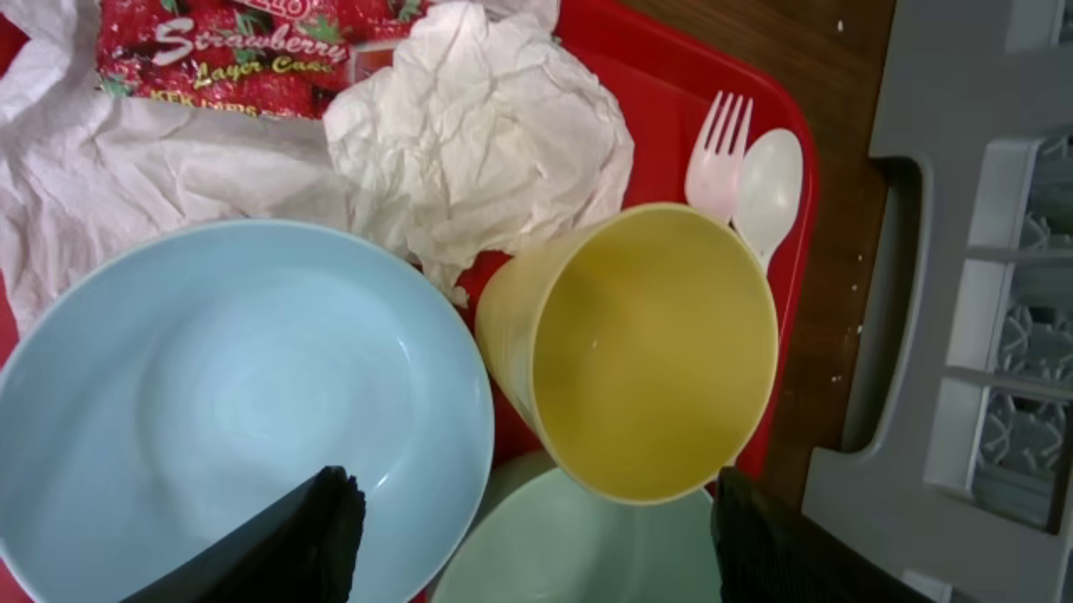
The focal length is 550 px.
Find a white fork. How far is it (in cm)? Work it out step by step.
Pixel: (716, 159)
Opposite edges: (693, 152), (741, 160)
Apparent size = √((741 - 693)² + (160 - 152)²) = 49 px
Physical size ≈ 2.2 cm
Distance = focal length × physical size / apparent size = 550 × 2.2 / 49 = 24.7 cm
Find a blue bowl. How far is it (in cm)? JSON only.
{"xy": [255, 357], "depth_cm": 17.9}
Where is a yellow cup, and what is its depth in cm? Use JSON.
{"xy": [627, 327], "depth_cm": 20.6}
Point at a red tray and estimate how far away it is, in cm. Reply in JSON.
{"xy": [664, 74], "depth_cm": 22.5}
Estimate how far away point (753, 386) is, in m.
0.16
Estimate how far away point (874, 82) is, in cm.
27.9
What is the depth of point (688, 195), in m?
0.23
